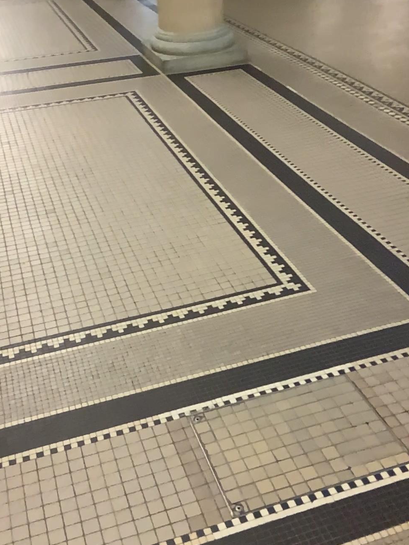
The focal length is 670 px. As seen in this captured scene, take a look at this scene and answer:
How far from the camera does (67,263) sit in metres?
2.90

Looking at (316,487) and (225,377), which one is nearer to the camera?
(316,487)

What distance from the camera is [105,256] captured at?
2.94 metres

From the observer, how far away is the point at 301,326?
2443mm

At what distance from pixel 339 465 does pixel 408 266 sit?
1.11m

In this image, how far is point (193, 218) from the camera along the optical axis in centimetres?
320

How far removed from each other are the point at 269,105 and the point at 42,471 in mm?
3271

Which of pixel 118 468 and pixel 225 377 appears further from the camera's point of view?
pixel 225 377

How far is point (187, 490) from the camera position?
6.04 ft

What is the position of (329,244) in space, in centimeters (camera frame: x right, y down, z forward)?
(55, -12, 294)

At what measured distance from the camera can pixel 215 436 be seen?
2.01 m

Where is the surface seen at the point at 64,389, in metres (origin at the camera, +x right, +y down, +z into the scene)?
(-0.46, 0.39, 2.21)

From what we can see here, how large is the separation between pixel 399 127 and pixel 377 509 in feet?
9.45

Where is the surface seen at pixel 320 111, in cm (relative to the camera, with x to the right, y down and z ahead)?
(76, -106, 440)

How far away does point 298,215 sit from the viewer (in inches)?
125

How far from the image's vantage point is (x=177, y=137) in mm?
4120

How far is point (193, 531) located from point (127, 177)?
7.46 ft

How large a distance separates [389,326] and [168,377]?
82 centimetres

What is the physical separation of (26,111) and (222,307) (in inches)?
108

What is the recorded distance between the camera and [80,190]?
3.52 meters
